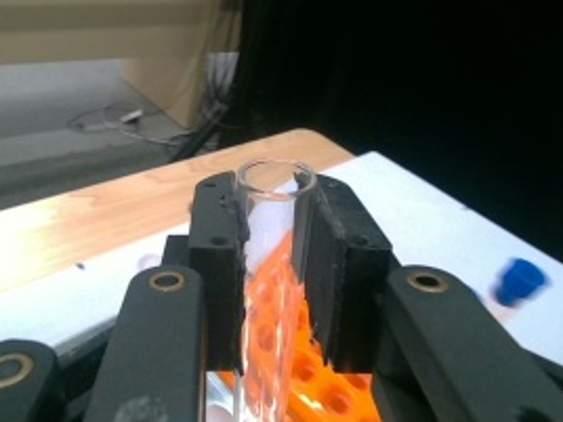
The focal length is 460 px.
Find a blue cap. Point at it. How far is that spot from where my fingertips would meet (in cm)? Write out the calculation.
Where the fingertips would meet: pixel (262, 213), depth ≈ 11.2 cm
Blue cap: pixel (524, 278), depth ≈ 20.0 cm
Ahead = object depth - fingertip depth = 20.0 - 11.2 = 8.8 cm
Right of the fingertips ≈ 12.4 cm
Down from the fingertips ≈ 3.0 cm
Straight-line distance = sqrt(ahead^2 + right^2 + down^2) = sqrt(8.8^2 + 12.4^2 + 3.0^2) = 15.5 cm
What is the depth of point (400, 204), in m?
0.475
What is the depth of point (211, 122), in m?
1.552
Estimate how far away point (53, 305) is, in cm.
28.7
